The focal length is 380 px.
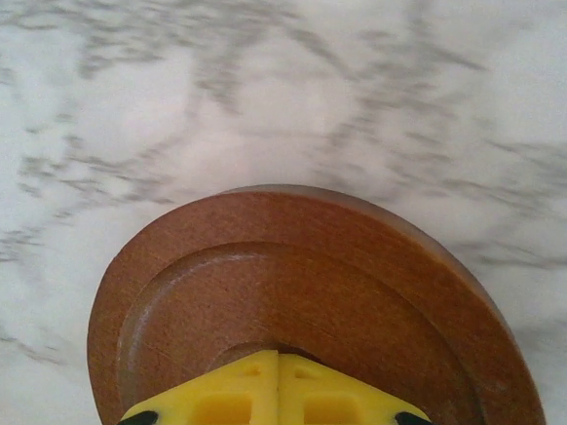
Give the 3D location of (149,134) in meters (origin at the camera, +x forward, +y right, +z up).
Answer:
(0.096, -0.034, 0.020)

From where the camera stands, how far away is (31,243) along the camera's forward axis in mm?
117

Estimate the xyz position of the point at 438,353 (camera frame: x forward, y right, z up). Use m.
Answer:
(0.074, 0.030, -0.027)

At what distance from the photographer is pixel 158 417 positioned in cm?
6.0

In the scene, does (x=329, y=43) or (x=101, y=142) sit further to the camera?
(x=101, y=142)

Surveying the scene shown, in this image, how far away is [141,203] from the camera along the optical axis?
0.101m

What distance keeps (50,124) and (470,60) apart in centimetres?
10.5

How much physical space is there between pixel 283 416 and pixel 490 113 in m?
0.065

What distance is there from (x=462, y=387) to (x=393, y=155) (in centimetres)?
4.7

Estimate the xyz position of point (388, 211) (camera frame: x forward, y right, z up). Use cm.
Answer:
(8.0, 2.2, 0.0)

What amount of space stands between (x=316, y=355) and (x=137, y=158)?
6.5 cm

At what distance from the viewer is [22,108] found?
0.353 ft

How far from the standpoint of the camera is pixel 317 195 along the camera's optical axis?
76mm

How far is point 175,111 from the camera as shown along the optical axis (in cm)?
9.3

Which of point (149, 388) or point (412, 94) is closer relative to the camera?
point (412, 94)

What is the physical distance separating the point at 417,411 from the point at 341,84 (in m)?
0.063

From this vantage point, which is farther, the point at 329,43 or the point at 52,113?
the point at 52,113

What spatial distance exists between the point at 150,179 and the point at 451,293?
75 millimetres

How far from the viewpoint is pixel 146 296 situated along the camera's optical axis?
0.300 ft

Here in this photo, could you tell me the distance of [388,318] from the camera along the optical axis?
0.247 ft

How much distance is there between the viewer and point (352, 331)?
78mm
